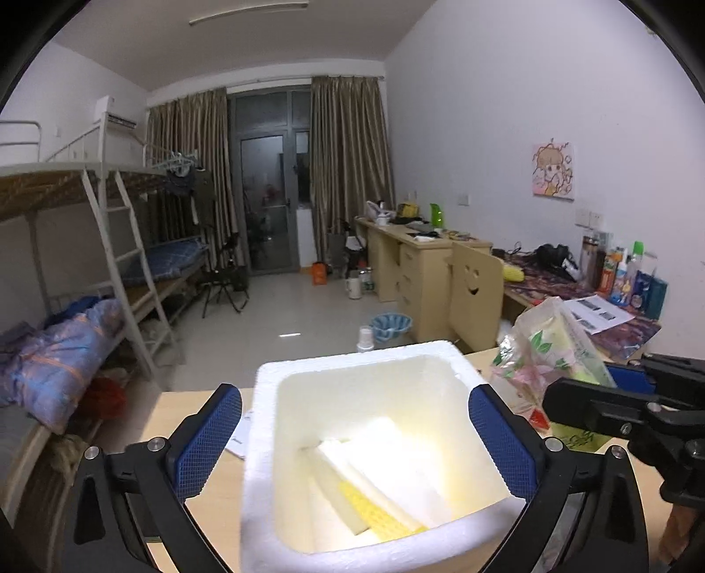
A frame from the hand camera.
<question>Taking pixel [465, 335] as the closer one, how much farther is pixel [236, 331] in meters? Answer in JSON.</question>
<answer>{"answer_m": 1.08}</answer>
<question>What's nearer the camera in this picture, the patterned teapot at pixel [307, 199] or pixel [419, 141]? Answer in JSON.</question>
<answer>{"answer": null}</answer>
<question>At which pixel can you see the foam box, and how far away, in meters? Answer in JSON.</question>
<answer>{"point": [265, 507], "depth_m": 0.10}</answer>
